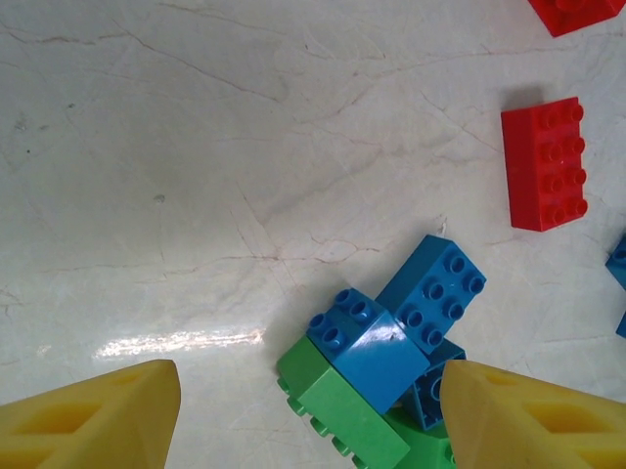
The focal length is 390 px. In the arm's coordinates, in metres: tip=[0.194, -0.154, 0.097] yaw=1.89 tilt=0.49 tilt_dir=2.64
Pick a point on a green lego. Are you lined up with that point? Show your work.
Green lego: at (431, 449)
Where the gripper would land: (240, 295)
Offset right in the picture ≈ 0.085 m
Offset up in the picture ≈ -0.081 m
Picture right, in the arm's axes = (cos(yaw), sin(yaw)) = (cos(1.89), sin(1.89)) = (-0.314, 0.949)
Picture up, in the arm's axes = (-sin(yaw), cos(yaw)) = (-0.949, -0.314)
Move = offset right × picture right + offset up × picture up = 0.085 × (-0.314, 0.949) + (-0.081) × (-0.949, -0.314) = (0.050, 0.106) m
Goal = tip + move = (0.194, -0.154) + (0.050, 0.106) = (0.244, -0.048) m
Distance to move = √(0.050² + 0.106²) = 0.117 m
Lined up (within 0.02 m)? 0.117 ≥ 0.02, so no
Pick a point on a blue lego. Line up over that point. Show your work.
Blue lego: at (357, 334)
Where the gripper would land: (240, 295)
Offset right in the picture ≈ 0.041 m
Offset up in the picture ≈ -0.013 m
Picture right, in the arm's axes = (cos(yaw), sin(yaw)) = (cos(1.89), sin(1.89)) = (-0.314, 0.949)
Picture up, in the arm's axes = (-sin(yaw), cos(yaw)) = (-0.949, -0.314)
Move = offset right × picture right + offset up × picture up = 0.041 × (-0.314, 0.949) + (-0.013) × (-0.949, -0.314) = (-0.001, 0.043) m
Goal = tip + move = (0.194, -0.154) + (-0.001, 0.043) = (0.193, -0.111) m
Distance to move = √((-0.001)² + 0.043²) = 0.043 m
Lined up before moving (within 0.02 m)? 0.043 ≥ 0.02, so no
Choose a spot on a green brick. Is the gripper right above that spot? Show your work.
Green brick: at (318, 391)
Where the gripper would land: (240, 295)
Offset right in the picture ≈ 0.023 m
Offset up in the picture ≈ -0.034 m
Picture right, in the arm's axes = (cos(yaw), sin(yaw)) = (cos(1.89), sin(1.89)) = (-0.314, 0.949)
Picture up, in the arm's axes = (-sin(yaw), cos(yaw)) = (-0.949, -0.314)
Move = offset right × picture right + offset up × picture up = 0.023 × (-0.314, 0.949) + (-0.034) × (-0.949, -0.314) = (0.025, 0.033) m
Goal = tip + move = (0.194, -0.154) + (0.025, 0.033) = (0.219, -0.121) m
Distance to move = √(0.025² + 0.033²) = 0.041 m
Lined up (within 0.02 m)? 0.041 ≥ 0.02, so no
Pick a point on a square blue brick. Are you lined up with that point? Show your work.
Square blue brick: at (421, 401)
Where the gripper would land: (240, 295)
Offset right in the picture ≈ 0.084 m
Offset up in the picture ≈ -0.059 m
Picture right, in the arm's axes = (cos(yaw), sin(yaw)) = (cos(1.89), sin(1.89)) = (-0.314, 0.949)
Picture up, in the arm's axes = (-sin(yaw), cos(yaw)) = (-0.949, -0.314)
Move = offset right × picture right + offset up × picture up = 0.084 × (-0.314, 0.949) + (-0.059) × (-0.949, -0.314) = (0.030, 0.098) m
Goal = tip + move = (0.194, -0.154) + (0.030, 0.098) = (0.224, -0.056) m
Distance to move = √(0.030² + 0.098²) = 0.102 m
Lined up (within 0.02 m)? 0.102 ≥ 0.02, so no
